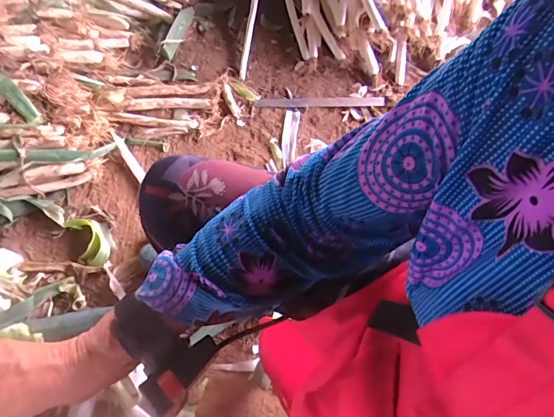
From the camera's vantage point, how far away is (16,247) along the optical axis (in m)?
0.870

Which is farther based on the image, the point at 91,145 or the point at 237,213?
the point at 91,145

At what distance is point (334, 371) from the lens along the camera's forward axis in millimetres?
453

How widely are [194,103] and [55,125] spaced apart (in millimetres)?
326

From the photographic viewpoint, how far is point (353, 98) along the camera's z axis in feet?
3.580

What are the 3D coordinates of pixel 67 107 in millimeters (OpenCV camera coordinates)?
(-463, -224, 911)

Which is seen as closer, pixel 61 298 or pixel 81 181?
pixel 61 298

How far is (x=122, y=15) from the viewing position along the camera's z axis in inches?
43.81

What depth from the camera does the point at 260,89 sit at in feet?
3.656

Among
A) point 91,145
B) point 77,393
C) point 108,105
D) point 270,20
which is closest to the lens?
point 77,393

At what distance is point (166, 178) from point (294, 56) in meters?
0.854

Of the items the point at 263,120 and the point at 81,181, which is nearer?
the point at 81,181

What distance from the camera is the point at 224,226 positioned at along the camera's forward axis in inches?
14.08

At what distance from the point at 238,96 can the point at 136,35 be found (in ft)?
1.061

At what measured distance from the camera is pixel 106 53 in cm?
100.7

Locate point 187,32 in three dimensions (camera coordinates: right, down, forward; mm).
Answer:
(-249, -486, 1141)

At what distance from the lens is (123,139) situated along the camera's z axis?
3.274ft

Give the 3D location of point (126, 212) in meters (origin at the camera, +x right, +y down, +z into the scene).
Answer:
(-0.342, 0.008, 0.934)

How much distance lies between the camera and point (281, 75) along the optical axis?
1.122 metres

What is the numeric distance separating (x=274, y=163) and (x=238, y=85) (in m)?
0.248

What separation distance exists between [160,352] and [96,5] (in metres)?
1.054

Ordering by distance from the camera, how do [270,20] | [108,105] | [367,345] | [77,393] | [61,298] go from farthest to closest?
[270,20] > [108,105] > [61,298] > [367,345] > [77,393]

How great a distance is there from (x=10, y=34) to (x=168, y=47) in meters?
0.361
